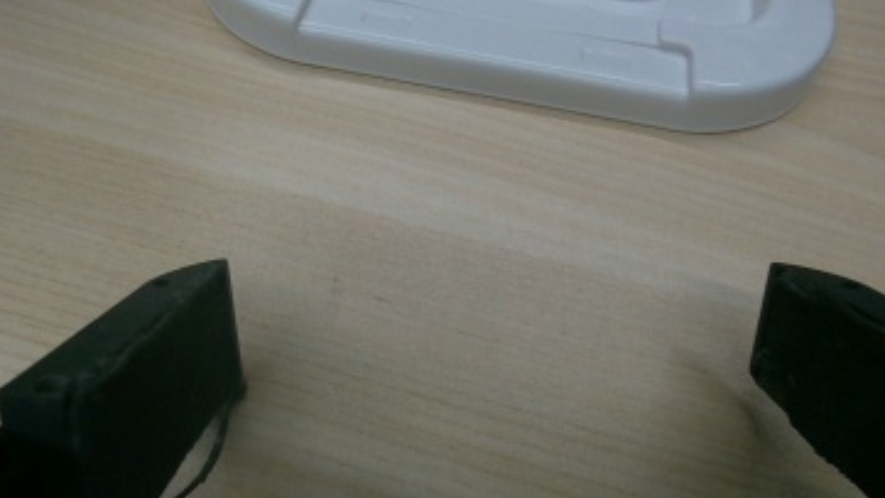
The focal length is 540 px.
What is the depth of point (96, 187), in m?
0.115
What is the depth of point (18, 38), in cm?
13.5
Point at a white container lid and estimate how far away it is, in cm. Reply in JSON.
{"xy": [663, 38], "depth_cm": 12.8}
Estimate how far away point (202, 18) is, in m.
0.141
